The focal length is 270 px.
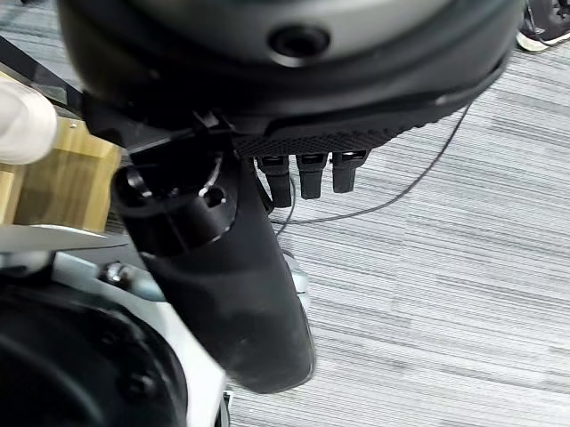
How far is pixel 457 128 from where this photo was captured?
584 mm

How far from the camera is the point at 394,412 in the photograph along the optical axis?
0.550 meters

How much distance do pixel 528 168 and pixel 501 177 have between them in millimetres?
62

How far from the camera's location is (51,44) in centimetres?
59.3

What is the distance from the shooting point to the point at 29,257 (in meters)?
0.093

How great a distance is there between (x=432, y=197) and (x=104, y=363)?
0.626m

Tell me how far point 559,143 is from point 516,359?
47.0 centimetres

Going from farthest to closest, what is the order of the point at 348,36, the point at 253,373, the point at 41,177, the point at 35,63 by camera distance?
the point at 41,177 > the point at 35,63 > the point at 253,373 > the point at 348,36

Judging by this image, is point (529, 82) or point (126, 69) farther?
point (529, 82)

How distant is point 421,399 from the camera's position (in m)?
0.550

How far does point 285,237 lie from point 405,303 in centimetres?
28.6

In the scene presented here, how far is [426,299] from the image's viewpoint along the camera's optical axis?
56.1 centimetres

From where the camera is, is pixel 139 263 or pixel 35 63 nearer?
pixel 139 263

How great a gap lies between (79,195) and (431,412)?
79.5cm

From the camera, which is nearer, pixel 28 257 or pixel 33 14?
pixel 28 257

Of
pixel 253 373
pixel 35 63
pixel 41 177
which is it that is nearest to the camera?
pixel 253 373

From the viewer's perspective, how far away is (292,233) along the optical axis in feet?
1.896

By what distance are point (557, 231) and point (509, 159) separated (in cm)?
18.2

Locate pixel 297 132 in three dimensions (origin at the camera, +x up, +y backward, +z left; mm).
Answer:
(20, -61, -3)

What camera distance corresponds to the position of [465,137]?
1.908ft

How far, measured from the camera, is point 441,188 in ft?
1.888

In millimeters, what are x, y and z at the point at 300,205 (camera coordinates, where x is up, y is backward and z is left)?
(36, -581, -39)

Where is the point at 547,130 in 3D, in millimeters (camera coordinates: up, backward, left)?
(200, -579, -574)
